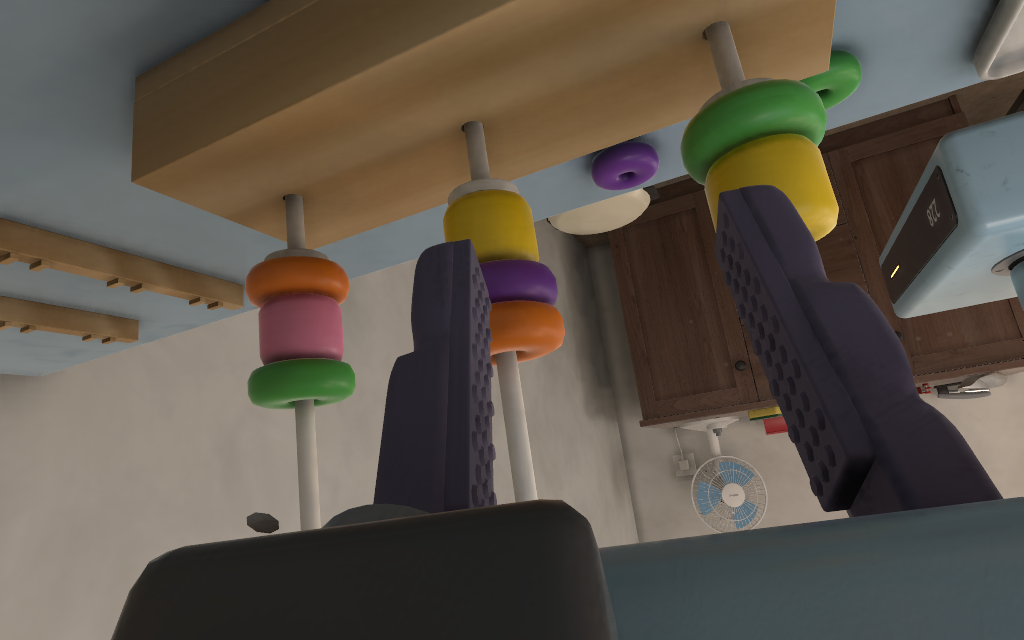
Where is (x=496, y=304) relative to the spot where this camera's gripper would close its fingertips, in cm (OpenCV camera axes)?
(0.2, 0.7, 3.6)

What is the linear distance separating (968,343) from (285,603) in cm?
211.8

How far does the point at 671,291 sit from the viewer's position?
6.803 feet

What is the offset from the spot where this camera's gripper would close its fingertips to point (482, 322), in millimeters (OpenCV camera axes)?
(0, 11, -10)

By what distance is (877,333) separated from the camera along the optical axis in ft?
0.262

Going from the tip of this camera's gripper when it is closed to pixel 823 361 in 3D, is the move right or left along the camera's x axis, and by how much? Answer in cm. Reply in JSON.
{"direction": "right", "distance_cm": 4.8}

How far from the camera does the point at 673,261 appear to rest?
2.089 meters

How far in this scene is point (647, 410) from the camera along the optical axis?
202.8 cm

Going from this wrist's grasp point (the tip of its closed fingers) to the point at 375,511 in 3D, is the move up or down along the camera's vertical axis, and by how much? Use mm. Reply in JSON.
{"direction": "down", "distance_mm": 24}

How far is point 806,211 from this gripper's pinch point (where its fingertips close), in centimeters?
7.2

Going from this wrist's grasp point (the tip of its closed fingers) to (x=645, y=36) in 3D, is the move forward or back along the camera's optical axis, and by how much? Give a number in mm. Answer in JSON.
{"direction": "forward", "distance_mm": 39}

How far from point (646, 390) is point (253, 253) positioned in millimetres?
1821

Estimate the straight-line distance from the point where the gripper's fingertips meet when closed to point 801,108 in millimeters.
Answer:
81

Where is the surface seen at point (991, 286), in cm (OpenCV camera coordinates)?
(45.4, -3.2, 55.8)

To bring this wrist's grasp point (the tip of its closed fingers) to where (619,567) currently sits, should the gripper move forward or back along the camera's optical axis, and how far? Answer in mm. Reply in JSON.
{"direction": "back", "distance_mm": 64}

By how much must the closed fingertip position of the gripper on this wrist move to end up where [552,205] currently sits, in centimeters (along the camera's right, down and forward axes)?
(2.9, -5.6, 22.5)

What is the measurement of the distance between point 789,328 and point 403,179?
15.9cm

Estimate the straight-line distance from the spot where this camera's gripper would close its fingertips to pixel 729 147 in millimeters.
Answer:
68

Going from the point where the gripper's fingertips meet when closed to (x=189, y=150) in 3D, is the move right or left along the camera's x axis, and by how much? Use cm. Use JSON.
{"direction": "left", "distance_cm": 9.3}

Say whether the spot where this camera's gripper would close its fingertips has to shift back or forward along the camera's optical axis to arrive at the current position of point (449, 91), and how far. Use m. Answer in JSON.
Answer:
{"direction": "forward", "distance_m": 0.050}
